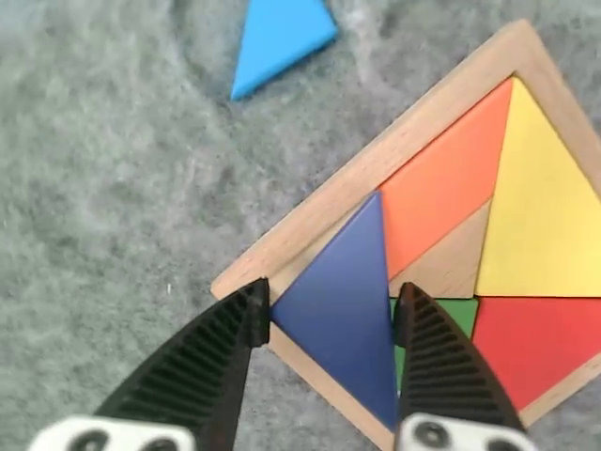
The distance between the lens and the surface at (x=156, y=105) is 12.5 cm.
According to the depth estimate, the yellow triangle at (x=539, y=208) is 13.4 cm from the camera.
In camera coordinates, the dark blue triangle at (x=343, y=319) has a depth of 12.5 cm.
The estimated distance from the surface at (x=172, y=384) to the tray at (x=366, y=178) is 7.8 cm.
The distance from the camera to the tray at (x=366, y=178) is 12.8 cm.
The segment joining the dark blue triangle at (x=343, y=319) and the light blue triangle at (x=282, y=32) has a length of 8.2 cm.
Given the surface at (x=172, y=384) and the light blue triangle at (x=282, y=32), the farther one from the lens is the light blue triangle at (x=282, y=32).
